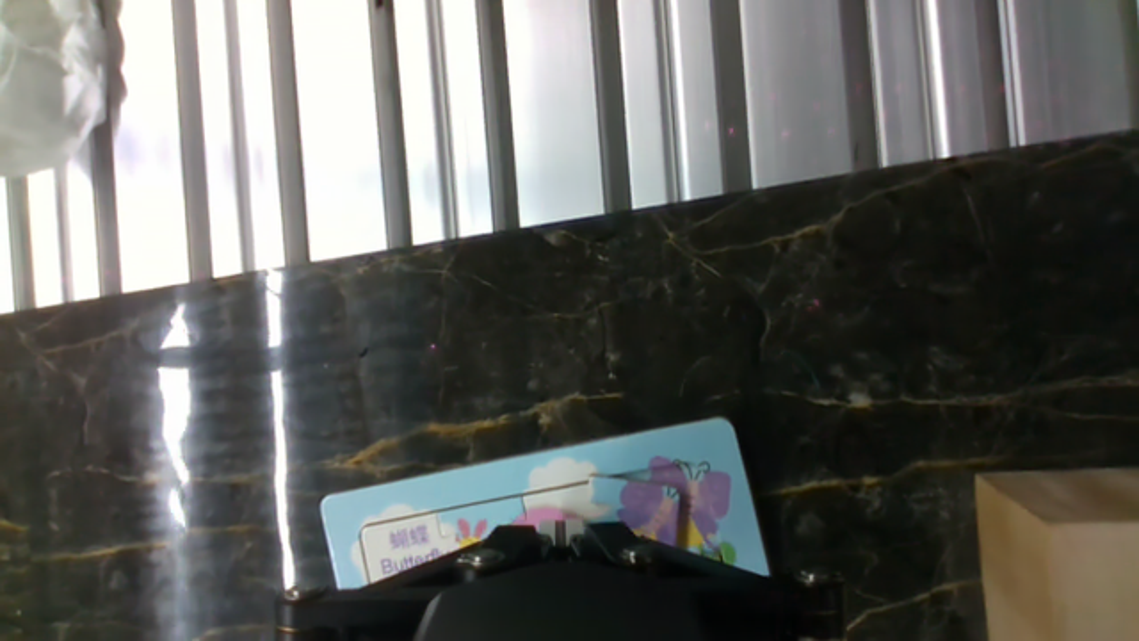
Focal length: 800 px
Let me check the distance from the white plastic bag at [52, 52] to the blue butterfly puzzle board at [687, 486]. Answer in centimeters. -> approximately 28.2 cm
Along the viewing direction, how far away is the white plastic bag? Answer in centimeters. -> approximately 30.3 cm
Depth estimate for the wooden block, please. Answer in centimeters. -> approximately 18.6 cm
